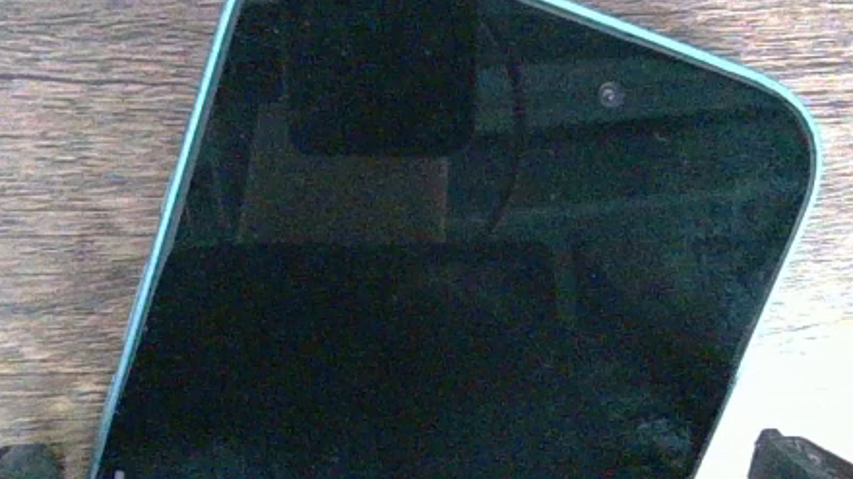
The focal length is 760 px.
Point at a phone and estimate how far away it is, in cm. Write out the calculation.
Location: (479, 223)
Edge pixels: (143, 277), (703, 449)
Apparent size = sqrt((703 - 143)**2 + (449 - 277)**2) = 586 px
True size ~ 7.4 cm
Distance from the camera = focal length * true size / apparent size = 760 * 7.4 / 586 = 9.6 cm
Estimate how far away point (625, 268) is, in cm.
9.3
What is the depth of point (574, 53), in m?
0.087
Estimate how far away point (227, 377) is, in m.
0.091
